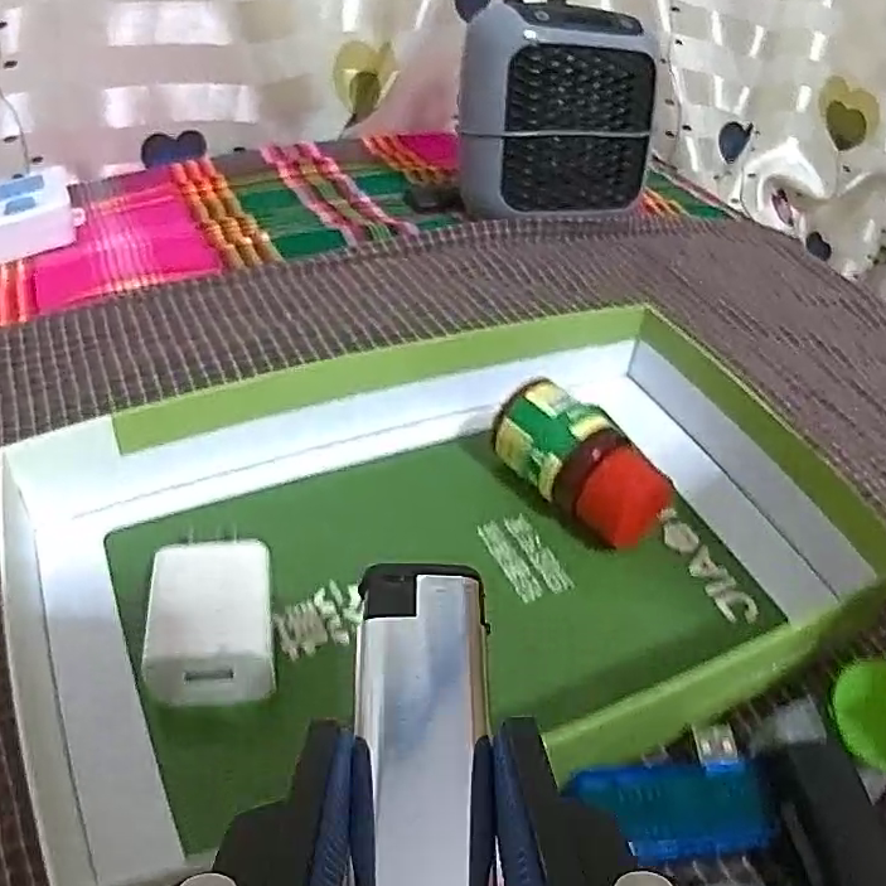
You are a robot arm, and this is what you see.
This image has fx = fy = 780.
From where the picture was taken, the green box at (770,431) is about 24 cm away.
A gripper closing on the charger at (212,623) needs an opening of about 3 cm.
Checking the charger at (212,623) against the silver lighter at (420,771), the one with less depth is the silver lighter.
